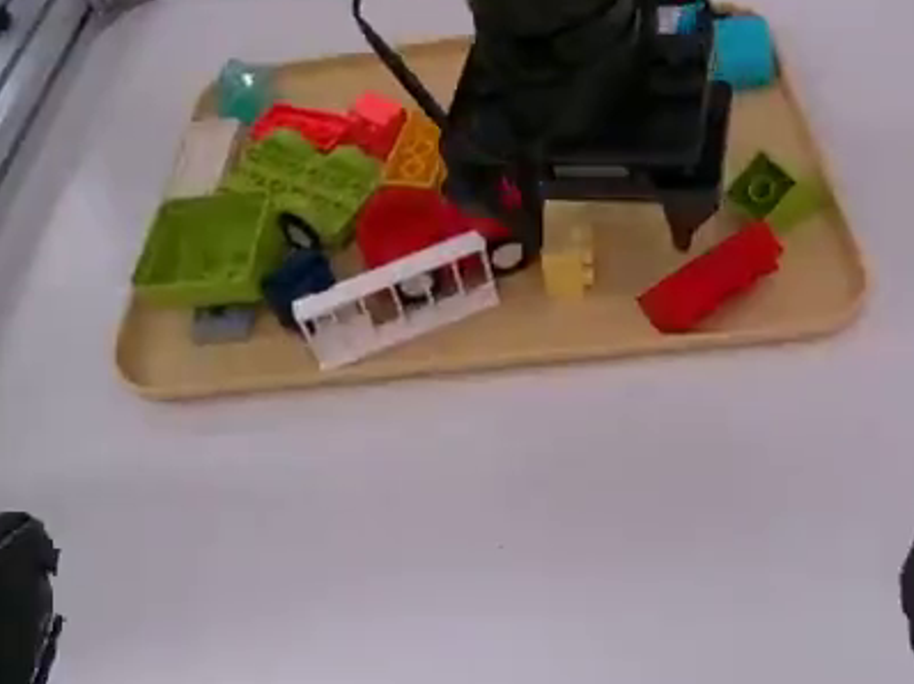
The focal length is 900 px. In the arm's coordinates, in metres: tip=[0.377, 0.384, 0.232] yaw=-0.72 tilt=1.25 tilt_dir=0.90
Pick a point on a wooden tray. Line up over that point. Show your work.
Wooden tray: pixel (814, 297)
Spot straight below the gripper: below the picture
Offset right in the picture ≈ 0.124 m
Offset up in the picture ≈ 0.244 m
Picture right, in the arm's axes = (cos(yaw), sin(yaw)) = (cos(-0.72), sin(-0.72)) = (0.752, -0.659)
Picture up, in the arm's axes = (-sin(yaw), cos(yaw)) = (0.659, 0.752)
Move = offset right × picture right + offset up × picture up = 0.124 × (0.752, -0.659) + 0.244 × (0.659, 0.752) = (0.254, 0.102) m
New position = tip + move = (0.377, 0.384) + (0.254, 0.102) = (0.631, 0.486) m
Length of the move = √(0.254² + 0.102²) = 0.274 m
Lined up before the move (within 0.02 m)? 0.274 ≥ 0.02, so no
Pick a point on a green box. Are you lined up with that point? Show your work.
Green box: pixel (212, 246)
Spot straight below the gripper: below the picture
Offset right in the picture ≈ -0.184 m
Offset up in the picture ≈ 0.303 m
Picture right, in the arm's axes = (cos(yaw), sin(yaw)) = (cos(-0.72), sin(-0.72)) = (0.752, -0.659)
Picture up, in the arm's axes = (-sin(yaw), cos(yaw)) = (0.659, 0.752)
Move = offset right × picture right + offset up × picture up = -0.184 × (0.752, -0.659) + 0.303 × (0.659, 0.752) = (0.061, 0.349) m
New position = tip + move = (0.377, 0.384) + (0.061, 0.349) = (0.438, 0.733) m
Length of the move = √(0.061² + 0.349²) = 0.354 m
Lined up (within 0.02 m)? 0.354 ≥ 0.02, so no
